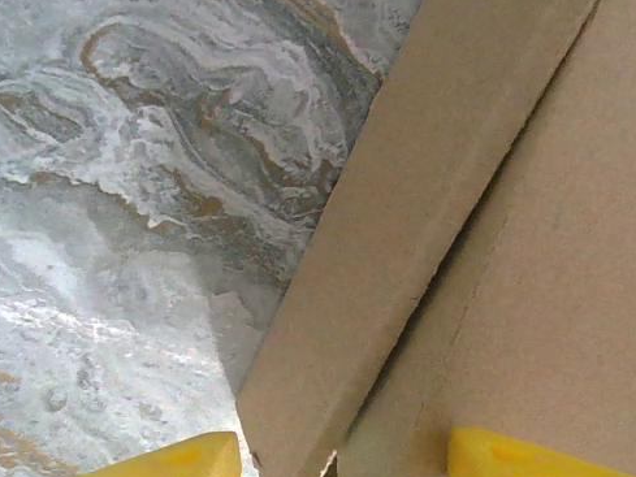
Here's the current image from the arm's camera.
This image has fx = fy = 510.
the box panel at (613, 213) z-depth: 8.8 cm
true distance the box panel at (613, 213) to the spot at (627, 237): 0.7 cm
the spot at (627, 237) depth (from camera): 9.0 cm
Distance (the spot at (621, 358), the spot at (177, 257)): 9.8 cm
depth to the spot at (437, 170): 9.0 cm
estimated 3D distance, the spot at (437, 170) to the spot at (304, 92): 4.0 cm
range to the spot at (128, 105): 10.4 cm
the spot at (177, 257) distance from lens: 12.1 cm
